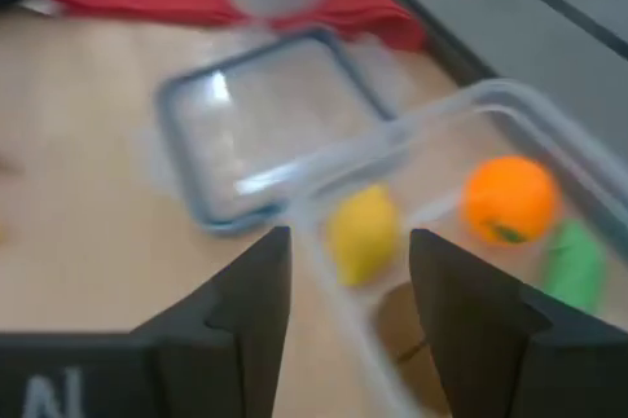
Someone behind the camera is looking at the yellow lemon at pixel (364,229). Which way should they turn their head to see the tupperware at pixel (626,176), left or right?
right
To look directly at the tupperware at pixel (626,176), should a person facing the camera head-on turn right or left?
left
